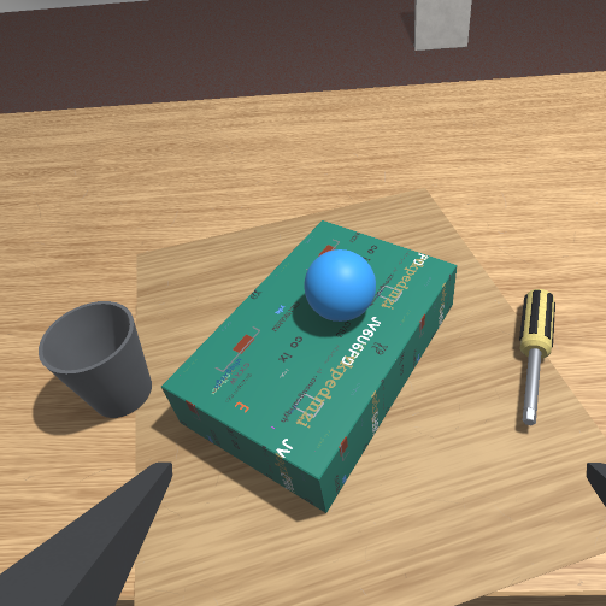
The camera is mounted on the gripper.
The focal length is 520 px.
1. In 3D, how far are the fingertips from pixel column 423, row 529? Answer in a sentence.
It's 259 millimeters.
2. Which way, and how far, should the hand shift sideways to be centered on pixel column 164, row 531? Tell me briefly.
Estimate: 133 millimeters left.
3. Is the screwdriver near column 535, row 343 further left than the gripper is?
nope
